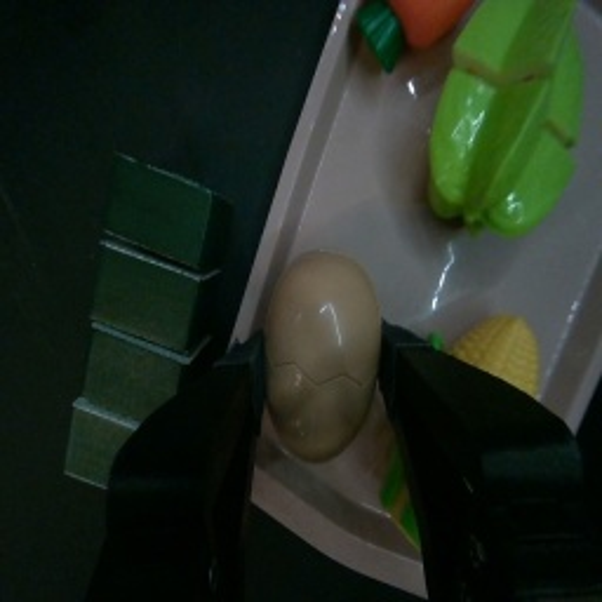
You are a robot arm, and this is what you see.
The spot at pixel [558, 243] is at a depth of 21.3 centimeters.
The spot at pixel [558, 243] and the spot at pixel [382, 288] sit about 10.5 centimeters from each other.
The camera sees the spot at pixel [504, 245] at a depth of 21.2 centimeters.
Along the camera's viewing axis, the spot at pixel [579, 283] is 20.7 centimeters out.
